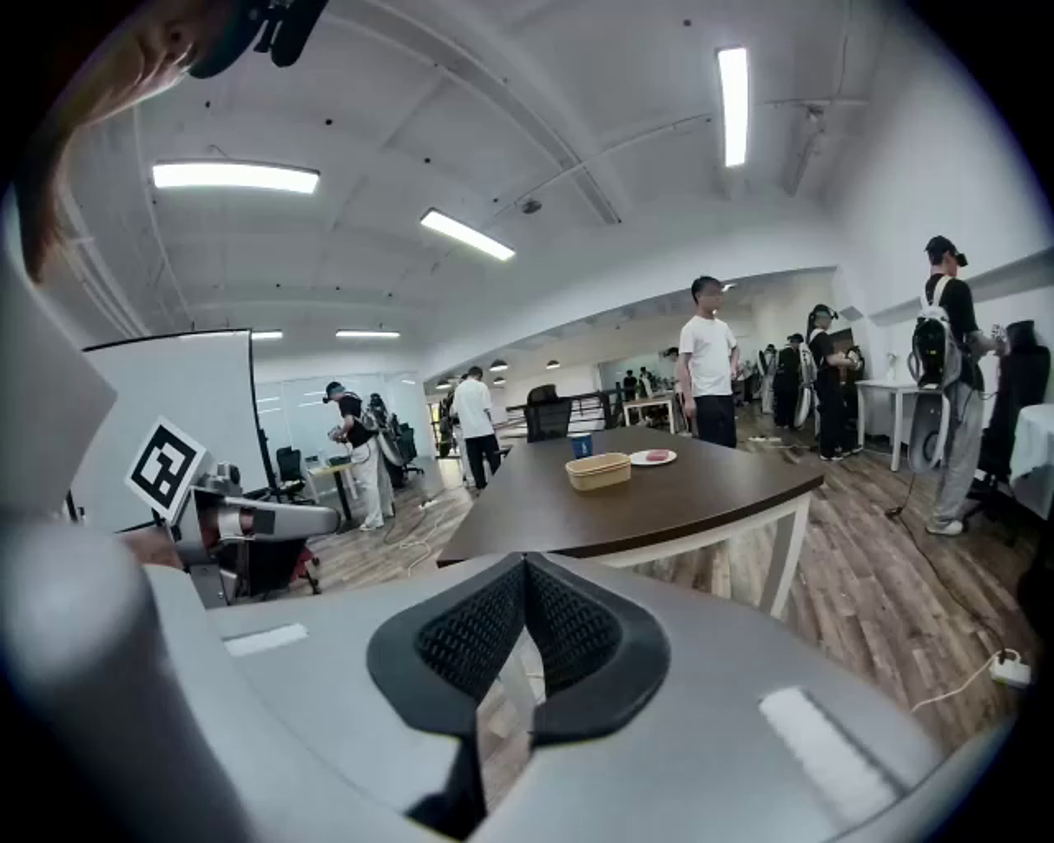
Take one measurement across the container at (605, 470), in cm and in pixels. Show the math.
Actual size ~ 16.5 cm
Edges: (571, 477), (630, 464)
Apparent size = sqrt((630 - 571)**2 + (477 - 464)**2) = 60 px
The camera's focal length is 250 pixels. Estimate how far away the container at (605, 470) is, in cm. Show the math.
Depth = focal length * actual size / apparent size = 250 * 16.5 / 60 = 68.8 cm
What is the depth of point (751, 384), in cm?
462.6
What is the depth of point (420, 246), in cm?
313.2
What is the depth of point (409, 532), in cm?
238.2
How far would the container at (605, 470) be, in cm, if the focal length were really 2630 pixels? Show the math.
Depth = focal length * actual size / apparent size = 2630 * 16.5 / 60 = 723.2 cm
